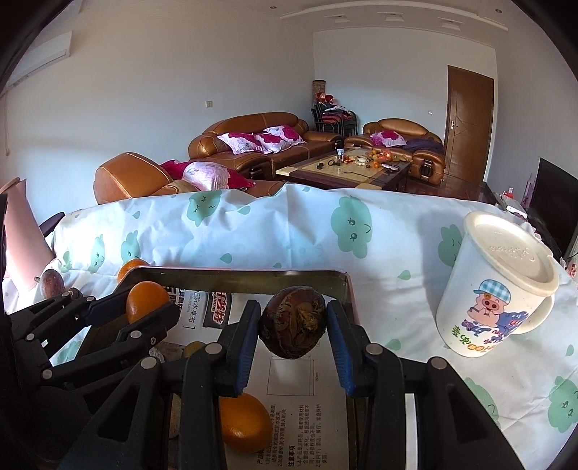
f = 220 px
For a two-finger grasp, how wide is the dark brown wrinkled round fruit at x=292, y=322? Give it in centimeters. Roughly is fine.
I'd say 3 centimeters.
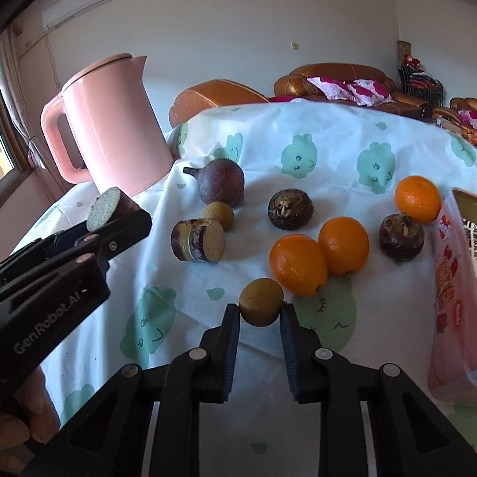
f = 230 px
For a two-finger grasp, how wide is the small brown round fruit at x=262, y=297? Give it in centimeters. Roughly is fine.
I'd say 2 centimeters.
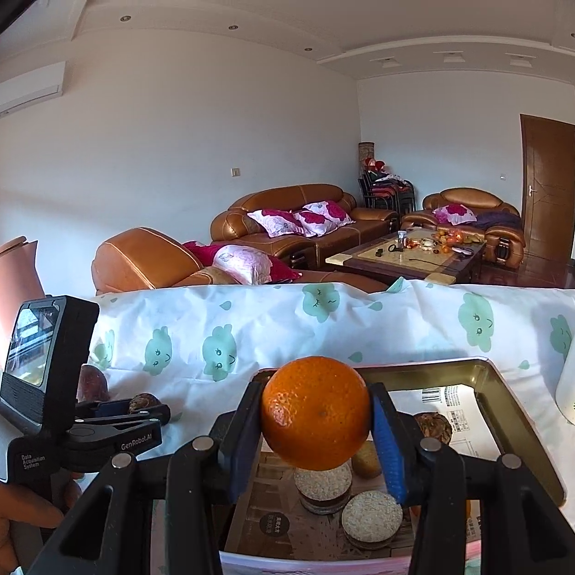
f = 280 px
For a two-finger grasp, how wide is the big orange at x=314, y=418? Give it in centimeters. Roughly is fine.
I'd say 4 centimeters.
